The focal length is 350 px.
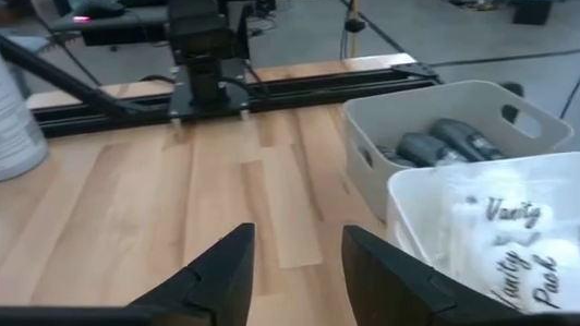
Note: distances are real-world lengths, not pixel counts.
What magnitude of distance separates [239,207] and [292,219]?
0.207 ft

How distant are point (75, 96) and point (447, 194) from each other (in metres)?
0.508

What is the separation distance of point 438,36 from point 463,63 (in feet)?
2.248

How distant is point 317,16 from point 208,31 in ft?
12.753

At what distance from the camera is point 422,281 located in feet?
0.229

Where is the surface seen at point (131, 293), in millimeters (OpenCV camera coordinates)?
(-144, 118, 307)

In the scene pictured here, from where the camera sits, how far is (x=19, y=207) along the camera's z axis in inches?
15.99

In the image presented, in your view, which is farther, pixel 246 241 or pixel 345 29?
pixel 345 29

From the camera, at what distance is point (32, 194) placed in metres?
0.424

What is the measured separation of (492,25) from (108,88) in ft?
13.114

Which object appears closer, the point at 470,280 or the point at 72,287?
the point at 470,280

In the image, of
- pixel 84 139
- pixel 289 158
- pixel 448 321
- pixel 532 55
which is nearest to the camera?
pixel 448 321

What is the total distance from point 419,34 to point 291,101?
3.450 metres

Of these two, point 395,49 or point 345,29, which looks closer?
point 345,29

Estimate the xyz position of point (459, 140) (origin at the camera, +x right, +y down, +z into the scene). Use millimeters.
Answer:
(194, -26, 415)

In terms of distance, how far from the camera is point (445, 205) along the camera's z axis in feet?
0.975

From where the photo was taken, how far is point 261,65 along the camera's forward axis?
2.964 m

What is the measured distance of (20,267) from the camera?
334 millimetres

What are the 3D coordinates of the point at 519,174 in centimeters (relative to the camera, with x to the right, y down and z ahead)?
(19.1, 1.0, 30.2)

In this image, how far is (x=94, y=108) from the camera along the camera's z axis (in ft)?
1.720

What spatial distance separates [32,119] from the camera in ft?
1.548

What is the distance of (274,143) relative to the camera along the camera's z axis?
1.631 ft

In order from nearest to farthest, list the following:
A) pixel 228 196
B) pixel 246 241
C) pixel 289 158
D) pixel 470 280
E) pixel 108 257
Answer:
pixel 246 241 < pixel 470 280 < pixel 108 257 < pixel 228 196 < pixel 289 158
